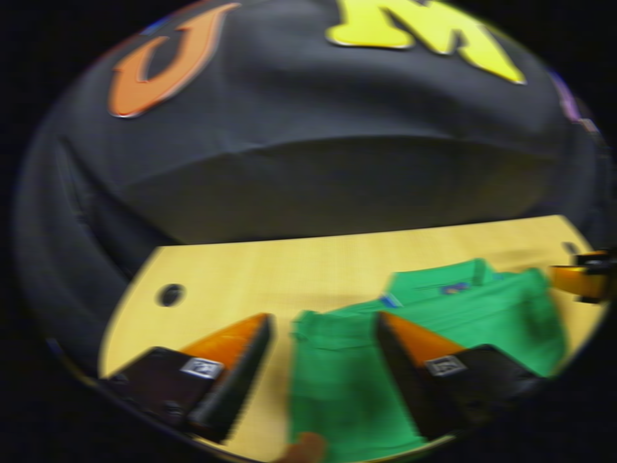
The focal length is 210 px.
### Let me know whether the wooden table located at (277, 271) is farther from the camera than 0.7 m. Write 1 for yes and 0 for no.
0

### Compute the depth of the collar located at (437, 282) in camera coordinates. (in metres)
0.233 m

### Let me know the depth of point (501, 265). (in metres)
0.220 m

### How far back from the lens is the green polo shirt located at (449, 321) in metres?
0.178 m

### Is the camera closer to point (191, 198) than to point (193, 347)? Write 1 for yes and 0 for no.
0

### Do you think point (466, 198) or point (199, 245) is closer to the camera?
point (466, 198)

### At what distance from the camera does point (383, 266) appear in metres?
0.288 m

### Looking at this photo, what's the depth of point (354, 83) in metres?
0.188 m

